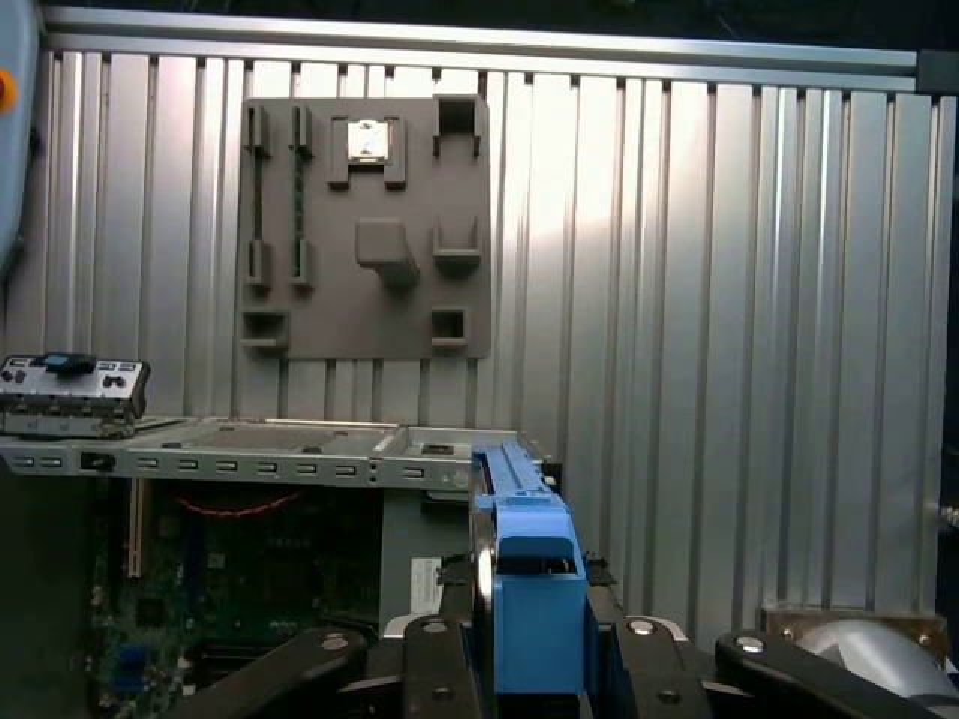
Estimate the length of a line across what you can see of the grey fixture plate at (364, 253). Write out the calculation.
True size ≈ 21.5 cm
Edge pixels: (364, 99), (364, 358)
Size in the image = 358 − 99 = 259 px
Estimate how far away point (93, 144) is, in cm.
49.5
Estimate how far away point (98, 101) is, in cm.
49.4
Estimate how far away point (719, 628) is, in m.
0.512
